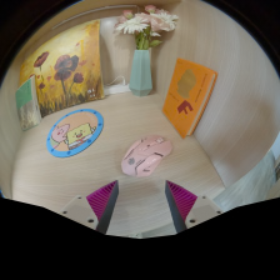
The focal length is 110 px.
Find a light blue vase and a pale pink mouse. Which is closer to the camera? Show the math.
Light blue vase: at (141, 69), depth ≈ 33.4 cm
Pale pink mouse: at (145, 155), depth ≈ 20.1 cm
Depths: 20.1 < 33.4
Answer: pale pink mouse
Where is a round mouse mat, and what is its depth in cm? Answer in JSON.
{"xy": [75, 131], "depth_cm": 28.8}
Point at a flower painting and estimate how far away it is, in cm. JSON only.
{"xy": [69, 65], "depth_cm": 27.6}
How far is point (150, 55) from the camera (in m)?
0.41
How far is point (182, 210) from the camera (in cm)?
7.8
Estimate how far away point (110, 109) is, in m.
0.37
